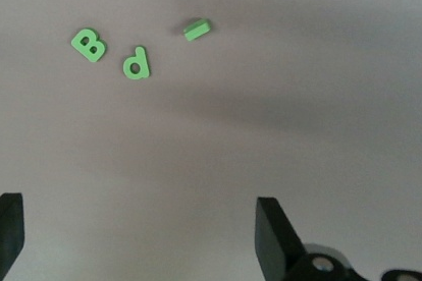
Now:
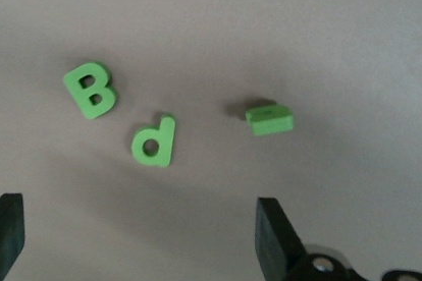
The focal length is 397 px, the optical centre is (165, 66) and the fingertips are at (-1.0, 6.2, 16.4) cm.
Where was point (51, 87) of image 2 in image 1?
[63, 50]
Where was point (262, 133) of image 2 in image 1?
[192, 38]
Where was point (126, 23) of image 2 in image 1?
out of view
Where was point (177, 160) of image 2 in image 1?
[153, 70]
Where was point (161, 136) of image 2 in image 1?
[138, 59]
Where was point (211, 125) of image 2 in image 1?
[166, 43]
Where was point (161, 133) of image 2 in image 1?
[138, 58]
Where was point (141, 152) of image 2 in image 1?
[130, 72]
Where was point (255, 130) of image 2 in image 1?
[187, 38]
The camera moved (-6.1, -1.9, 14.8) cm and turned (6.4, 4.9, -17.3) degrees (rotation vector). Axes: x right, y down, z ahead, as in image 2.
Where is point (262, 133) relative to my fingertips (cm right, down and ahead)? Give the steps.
Same point in image 1: (192, 38)
Lens distortion: small
Without the rotation = (192, 38) rotated by (-6.4, -4.9, 17.3) degrees = (159, 86)
Parallax in x = 159 − 262 = -103 px
Pixels from centre = 159 − 165 = -6 px
Depth = (focal length × move right − pixels from centre × move ahead) / parallax = (397 × (-6.1) − (-6) × 14.8) / (-103) = (-2421.7 − (-88.8)) / (-103) = -2332.9 / (-103) = 22.6 cm
Right of the camera = (x − centre x) × depth / focal length = (262 − 165) × 22.6 / 397 = 5.5 cm
Down from the camera = (y − centre y) × depth / focal length = (133 − 66) × 22.6 / 397 = 3.8 cm
Offset = (right, down, depth) − fingertips = (5.5, 3.8, 22.6) − (-1.0, 6.2, 16.4) = (6.5, -2.4, 6.2) cm
Is that point where the fingertips would close? no
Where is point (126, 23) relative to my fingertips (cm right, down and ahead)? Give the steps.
Same point in image 1: out of view, so can't triangulate
Estimated depth ≈ 23.3 cm
Right of the camera = (x − centre x) × depth / focal length = (126 − 165) × 23.3 / 397 = -2.3 cm
Down from the camera = (y − centre y) × depth / focal length = (23 − 66) × 23.3 / 397 = -2.5 cm
Offset = (right, down, depth) − fingertips = (-2.3, -2.5, 23.3) − (-1.0, 6.2, 16.4) = (-1.3, -8.7, 6.9) cm
Is that point where the fingertips would close? no
